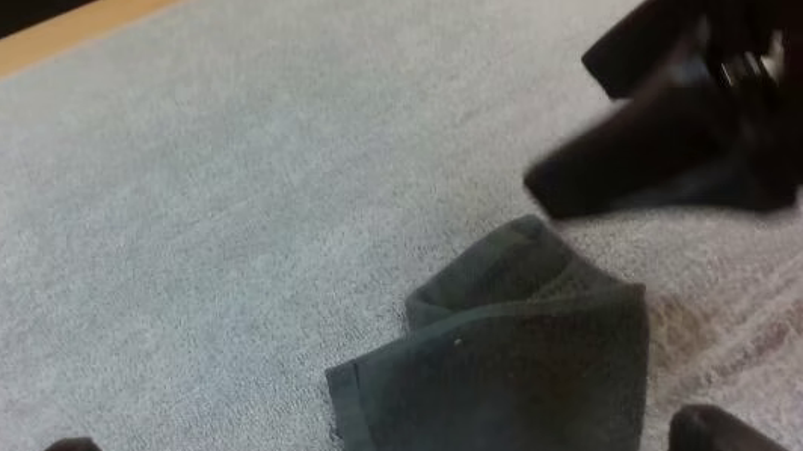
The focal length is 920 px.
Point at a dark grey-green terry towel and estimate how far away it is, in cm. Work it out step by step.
Pixel: (489, 426)
Edges: (335, 417), (642, 417)
Apparent size = 642 - 335 = 307 px
Actual size ≈ 14.4 cm
Distance from the camera = focal length · actual size / apparent size = 920 · 14.4 / 307 = 43.2 cm
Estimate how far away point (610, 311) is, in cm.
47.3
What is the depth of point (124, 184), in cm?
53.8
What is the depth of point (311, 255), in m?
0.503
